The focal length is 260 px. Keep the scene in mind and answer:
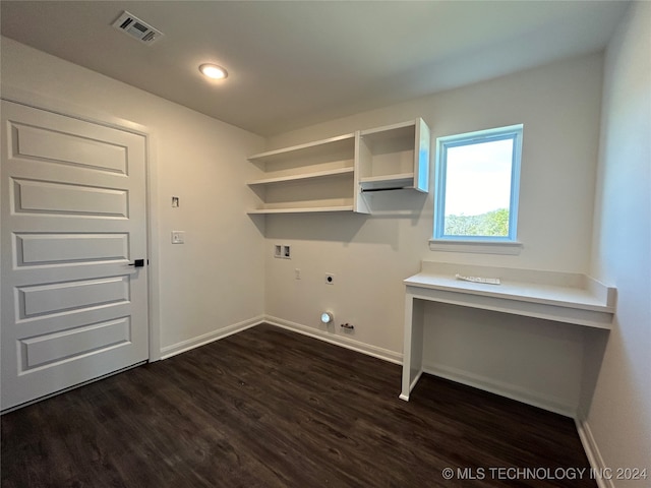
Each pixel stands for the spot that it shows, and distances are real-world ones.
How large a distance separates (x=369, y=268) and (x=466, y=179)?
1.18 metres

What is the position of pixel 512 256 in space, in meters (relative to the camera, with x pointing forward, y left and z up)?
(1.98, -1.41, -0.10)

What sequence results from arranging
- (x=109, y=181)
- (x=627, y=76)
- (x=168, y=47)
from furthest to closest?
(x=109, y=181), (x=168, y=47), (x=627, y=76)

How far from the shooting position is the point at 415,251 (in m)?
2.38

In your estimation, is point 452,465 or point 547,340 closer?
point 452,465

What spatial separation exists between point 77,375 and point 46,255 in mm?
957

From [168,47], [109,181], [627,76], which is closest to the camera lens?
[627,76]

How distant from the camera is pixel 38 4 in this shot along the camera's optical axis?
4.58ft

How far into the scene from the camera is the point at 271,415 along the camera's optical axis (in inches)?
69.6

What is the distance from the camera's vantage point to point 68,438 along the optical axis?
1.55 metres

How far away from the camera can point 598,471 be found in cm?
135

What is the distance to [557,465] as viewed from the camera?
1.42 meters

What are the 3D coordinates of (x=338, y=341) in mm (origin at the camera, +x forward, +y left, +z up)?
(2875, -140, -1067)

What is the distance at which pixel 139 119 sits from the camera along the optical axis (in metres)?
2.30

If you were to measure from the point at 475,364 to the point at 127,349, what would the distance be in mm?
2968

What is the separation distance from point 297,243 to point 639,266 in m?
2.67

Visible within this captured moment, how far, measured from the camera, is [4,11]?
4.70 ft

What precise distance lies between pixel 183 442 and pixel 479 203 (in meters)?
2.66

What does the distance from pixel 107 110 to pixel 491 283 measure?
325 centimetres

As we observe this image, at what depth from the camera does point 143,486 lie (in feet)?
4.21

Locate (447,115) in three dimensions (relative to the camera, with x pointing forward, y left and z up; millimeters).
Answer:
(2209, -1026, 1086)

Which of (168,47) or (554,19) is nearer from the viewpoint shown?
(554,19)

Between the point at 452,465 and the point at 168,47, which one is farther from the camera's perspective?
the point at 168,47
